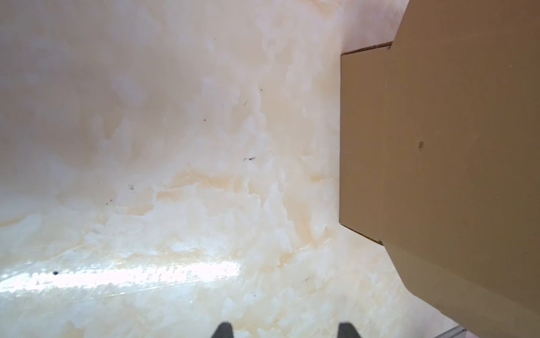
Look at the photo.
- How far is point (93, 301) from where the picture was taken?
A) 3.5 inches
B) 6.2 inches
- B)
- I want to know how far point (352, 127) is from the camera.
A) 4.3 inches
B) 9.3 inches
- B)
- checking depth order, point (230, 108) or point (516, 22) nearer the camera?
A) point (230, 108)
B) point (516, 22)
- B)
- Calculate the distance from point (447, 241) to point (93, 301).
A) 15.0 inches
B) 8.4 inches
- B)
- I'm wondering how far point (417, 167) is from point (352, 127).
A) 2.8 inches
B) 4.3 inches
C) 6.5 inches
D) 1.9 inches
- A)
